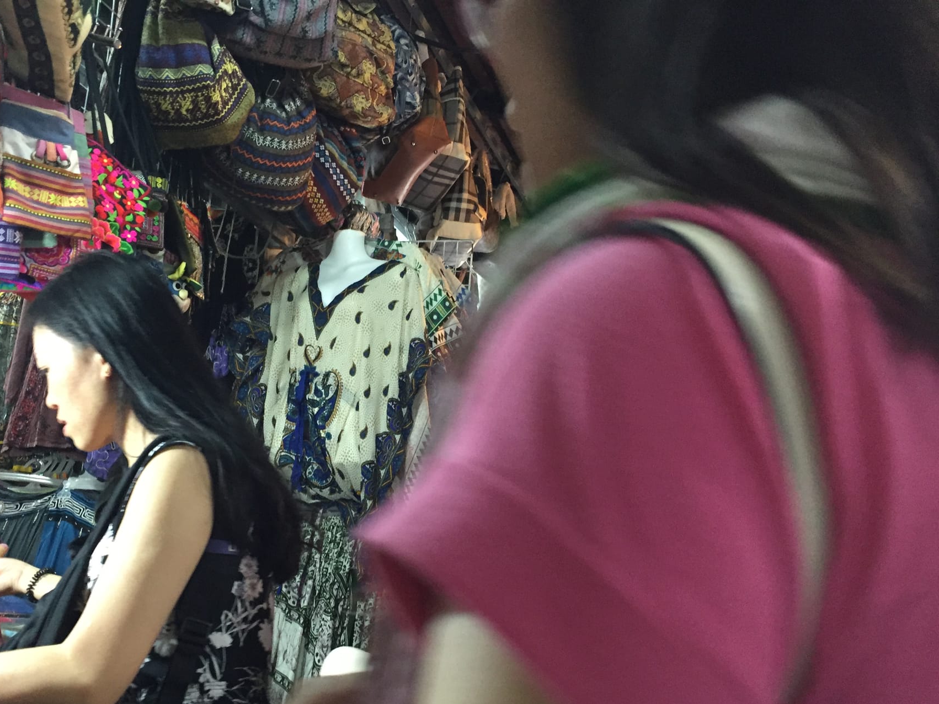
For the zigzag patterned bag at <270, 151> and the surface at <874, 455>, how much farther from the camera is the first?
1479 mm
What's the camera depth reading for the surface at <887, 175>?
864 mm
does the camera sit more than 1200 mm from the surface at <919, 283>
No
